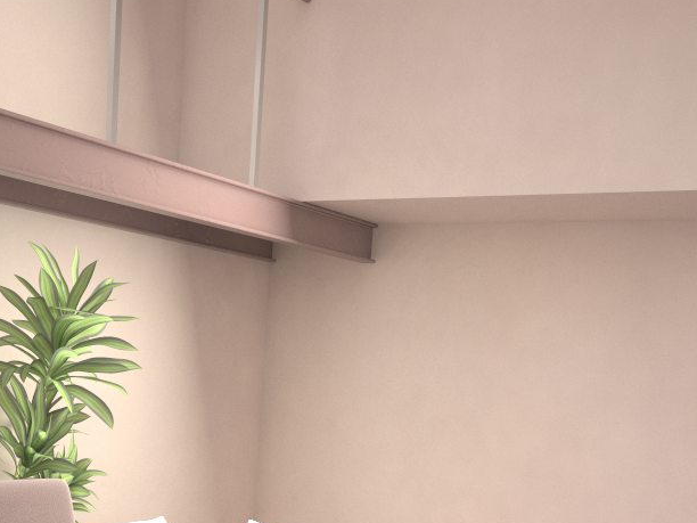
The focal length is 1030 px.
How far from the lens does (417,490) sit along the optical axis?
5472 millimetres

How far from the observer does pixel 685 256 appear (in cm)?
485

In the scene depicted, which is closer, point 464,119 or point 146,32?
point 464,119

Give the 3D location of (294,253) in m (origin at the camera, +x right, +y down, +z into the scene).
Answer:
(-0.31, -0.03, 6.14)

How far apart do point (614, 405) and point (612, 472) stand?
33cm

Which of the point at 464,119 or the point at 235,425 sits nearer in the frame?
the point at 464,119

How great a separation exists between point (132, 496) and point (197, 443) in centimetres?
54

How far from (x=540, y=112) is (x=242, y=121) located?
165 cm

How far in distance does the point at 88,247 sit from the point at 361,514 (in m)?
2.01

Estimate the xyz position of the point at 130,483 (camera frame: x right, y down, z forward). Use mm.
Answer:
(-1132, 1129, 5275)

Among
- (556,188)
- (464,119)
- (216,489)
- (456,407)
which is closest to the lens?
(556,188)

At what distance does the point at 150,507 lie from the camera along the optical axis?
5383 mm

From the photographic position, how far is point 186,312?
5.65 m

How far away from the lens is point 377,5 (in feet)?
17.0

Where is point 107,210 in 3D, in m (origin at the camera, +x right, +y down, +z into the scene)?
(-1.15, -0.23, 5.21)

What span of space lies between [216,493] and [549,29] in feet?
9.83

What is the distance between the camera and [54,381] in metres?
4.06

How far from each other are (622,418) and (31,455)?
270 centimetres

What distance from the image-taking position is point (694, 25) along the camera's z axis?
430cm

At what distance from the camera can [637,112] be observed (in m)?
4.37

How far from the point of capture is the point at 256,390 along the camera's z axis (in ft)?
20.1

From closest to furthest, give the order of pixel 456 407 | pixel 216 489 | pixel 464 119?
1. pixel 464 119
2. pixel 456 407
3. pixel 216 489
